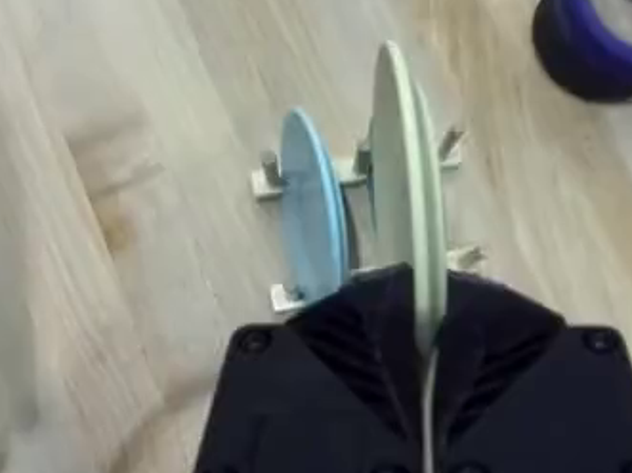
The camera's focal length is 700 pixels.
Measured from the camera, the light blue round plate at [310, 205] is 35.2 cm away.
The image puts the point at [293, 246] at a depth of 40.0 cm.
The range from the camera to the point at [214, 180] is 43.0 cm.
